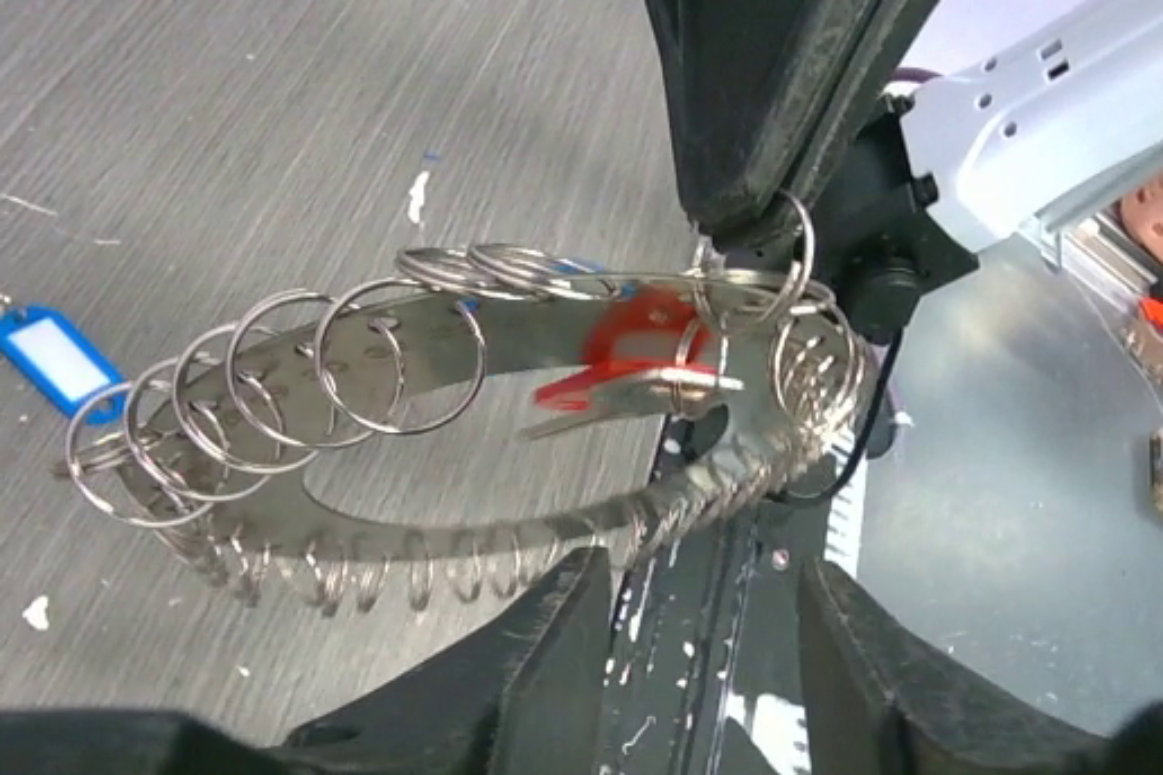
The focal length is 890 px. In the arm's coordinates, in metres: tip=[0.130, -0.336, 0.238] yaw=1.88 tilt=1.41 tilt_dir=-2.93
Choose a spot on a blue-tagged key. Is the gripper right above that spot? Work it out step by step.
Blue-tagged key: at (39, 339)
Spot straight below the gripper: (380, 768)
Offset right in the picture ≈ -0.143 m
Offset up in the picture ≈ 0.129 m
Picture right, in the arm's axes = (cos(yaw), sin(yaw)) = (cos(1.88), sin(1.88)) = (-0.304, 0.953)
Picture up, in the arm's axes = (-sin(yaw), cos(yaw)) = (-0.953, -0.304)
Move = offset right × picture right + offset up × picture up = -0.143 × (-0.304, 0.953) + 0.129 × (-0.953, -0.304) = (-0.079, -0.175) m
Goal = tip + move = (0.130, -0.336) + (-0.079, -0.175) = (0.051, -0.511) m
Length of the move = √((-0.079)² + (-0.175)²) = 0.192 m
Lined up (within 0.02 m)? 0.192 ≥ 0.02, so no
